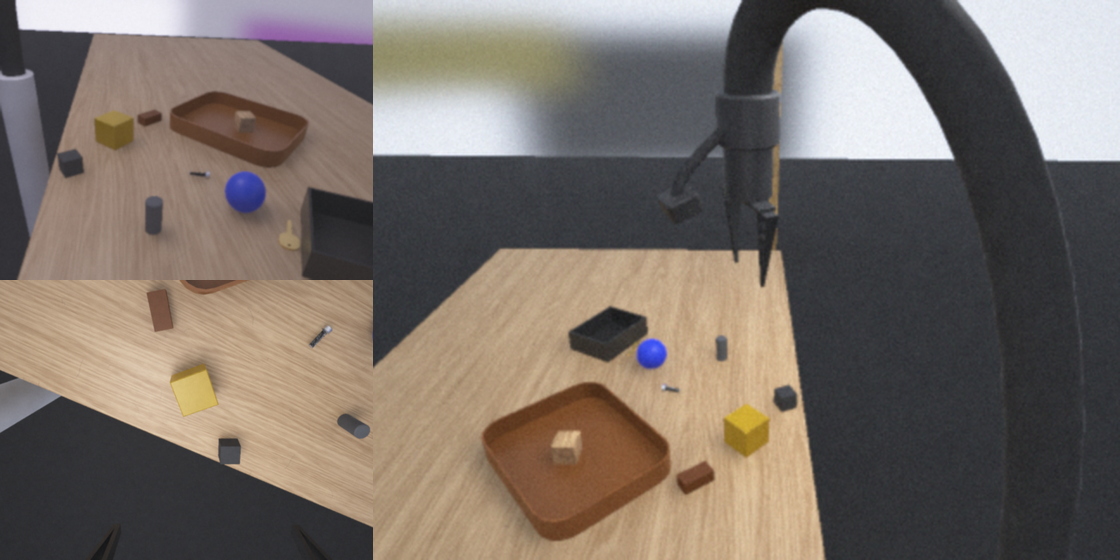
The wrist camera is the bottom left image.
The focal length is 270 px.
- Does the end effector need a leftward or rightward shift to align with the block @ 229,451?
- It's right for the block @ 229,451.
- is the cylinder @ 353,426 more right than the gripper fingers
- Yes
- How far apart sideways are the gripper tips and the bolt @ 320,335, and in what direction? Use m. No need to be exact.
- Should be 0.17 meters to the right.
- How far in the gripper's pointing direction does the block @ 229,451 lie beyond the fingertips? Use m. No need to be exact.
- The block @ 229,451: 0.27 meters.
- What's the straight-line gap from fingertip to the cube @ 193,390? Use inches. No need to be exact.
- Close to 10 inches.
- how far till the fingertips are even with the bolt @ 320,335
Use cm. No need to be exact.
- Roughly 28 centimeters.
